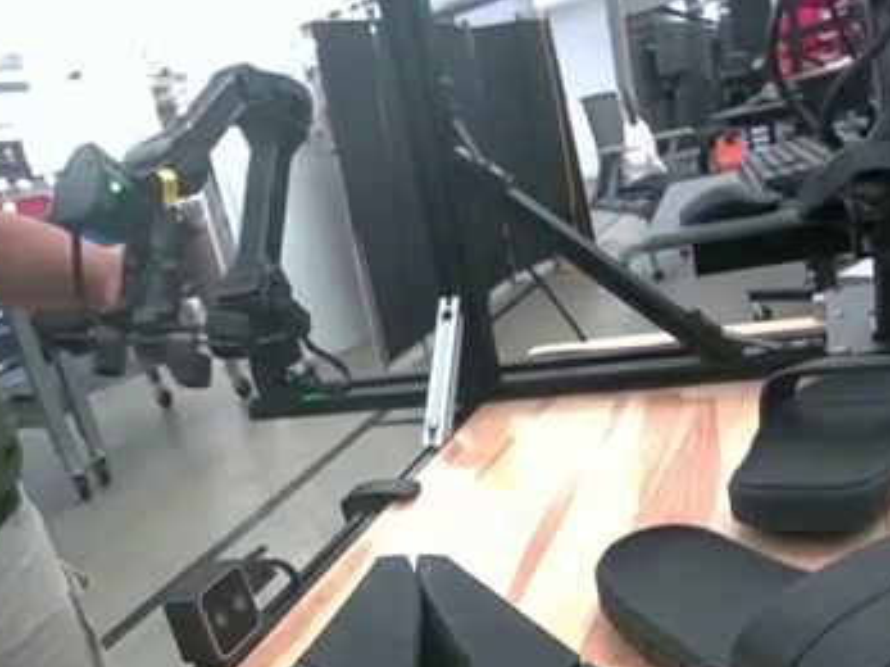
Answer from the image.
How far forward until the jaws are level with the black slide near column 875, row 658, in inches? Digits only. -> 5.6
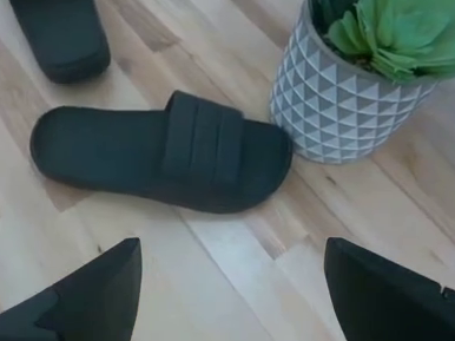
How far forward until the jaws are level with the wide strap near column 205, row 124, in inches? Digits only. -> 9.2
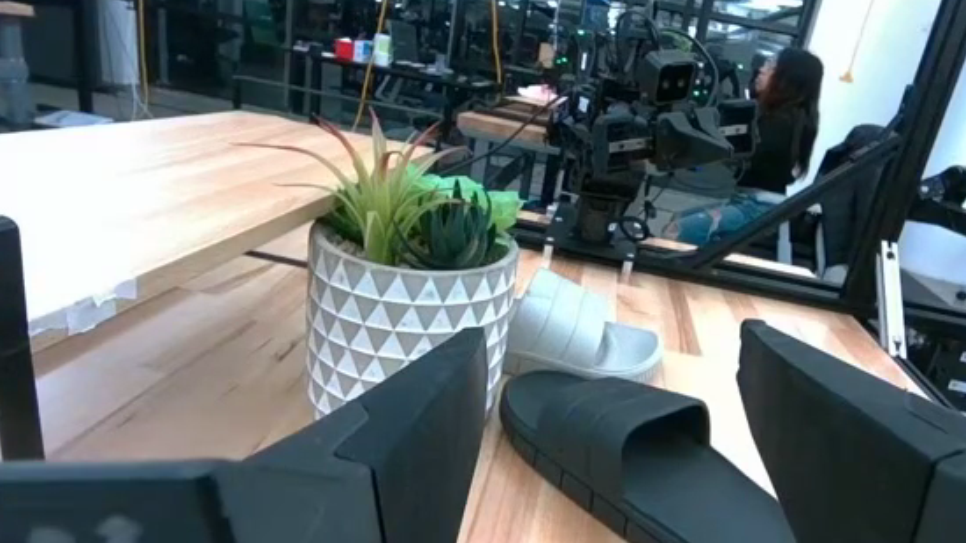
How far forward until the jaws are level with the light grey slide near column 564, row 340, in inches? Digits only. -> 12.1
